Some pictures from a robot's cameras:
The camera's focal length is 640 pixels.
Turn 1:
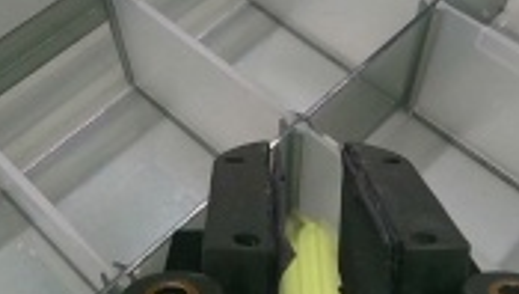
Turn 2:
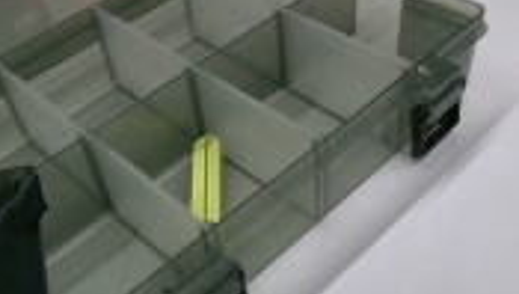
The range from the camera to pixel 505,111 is 271 millimeters.
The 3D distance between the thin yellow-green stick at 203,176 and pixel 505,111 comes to 131 millimeters.
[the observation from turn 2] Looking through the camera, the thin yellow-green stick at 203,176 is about 239 millimeters away.
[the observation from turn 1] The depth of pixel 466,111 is 166 millimeters.
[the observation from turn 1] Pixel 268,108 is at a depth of 137 millimeters.
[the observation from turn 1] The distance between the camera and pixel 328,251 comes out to 140 millimeters.
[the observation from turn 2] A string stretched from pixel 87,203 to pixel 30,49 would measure 72 millimeters.
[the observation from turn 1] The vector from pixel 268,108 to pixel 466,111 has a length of 59 millimeters.
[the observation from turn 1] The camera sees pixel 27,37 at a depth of 151 millimeters.
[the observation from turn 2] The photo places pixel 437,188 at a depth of 243 millimeters.
